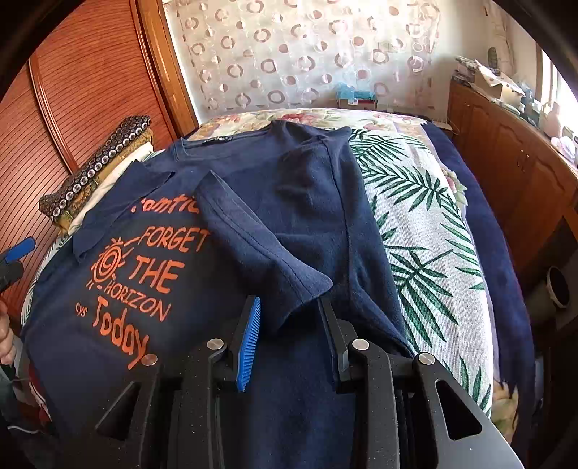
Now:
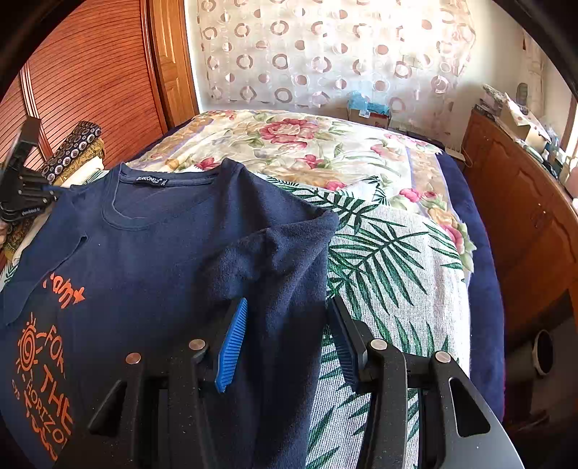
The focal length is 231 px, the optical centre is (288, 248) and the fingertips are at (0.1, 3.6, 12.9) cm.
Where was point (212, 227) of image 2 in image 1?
[279, 147]
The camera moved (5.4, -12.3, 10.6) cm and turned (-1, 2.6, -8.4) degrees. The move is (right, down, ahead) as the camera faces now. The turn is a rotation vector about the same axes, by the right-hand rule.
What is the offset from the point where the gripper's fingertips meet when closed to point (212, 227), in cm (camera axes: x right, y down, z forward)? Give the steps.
Match in image 1: (279, 147)
Lens distortion: too large to triangulate
Estimated depth ≈ 17.0 cm
Right of the camera ≈ -5.8 cm
Down from the camera ≈ -1.6 cm
From the fingertips = (right, down, depth) - fingertips = (-5.8, -1.6, 17.0) - (0.1, 3.6, 12.9) = (-5.9, -5.2, 4.1) cm
If I closed now, would that point be between the fingertips? no
